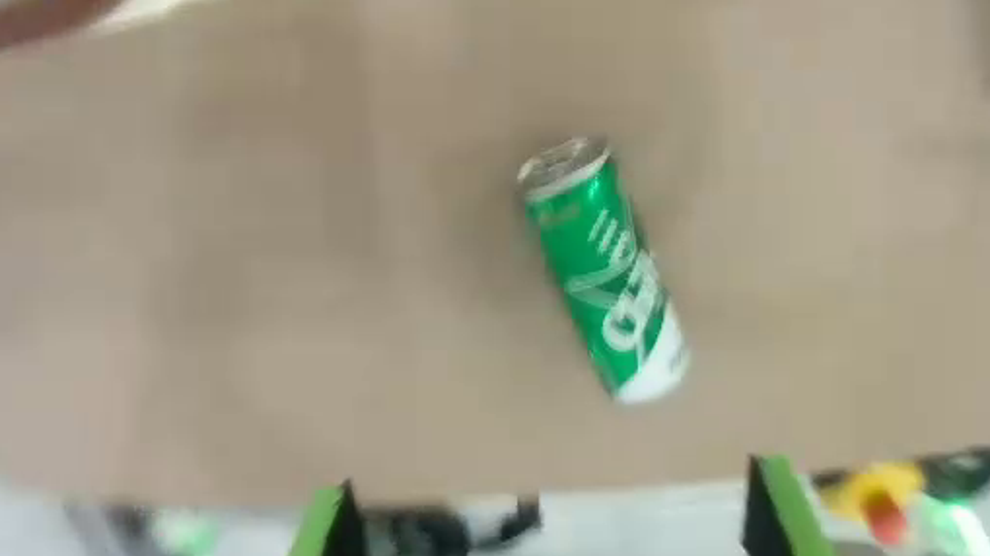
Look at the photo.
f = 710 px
The green can at (580,210) is roughly 4.6 centimetres across.
The distance between the camera and the green can at (580,210) comes out to 31.5 centimetres.
The maximum extent of the green can at (580,210) is roughly 14.2 centimetres.
